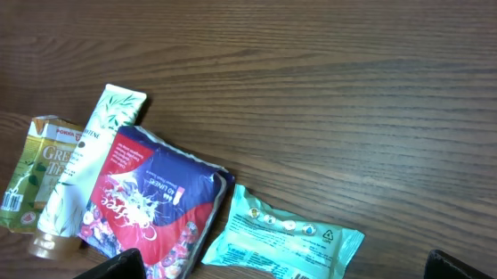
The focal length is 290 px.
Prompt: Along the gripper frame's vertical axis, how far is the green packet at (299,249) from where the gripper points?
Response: 0.104 metres down

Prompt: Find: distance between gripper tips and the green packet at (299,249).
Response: 0.163 metres

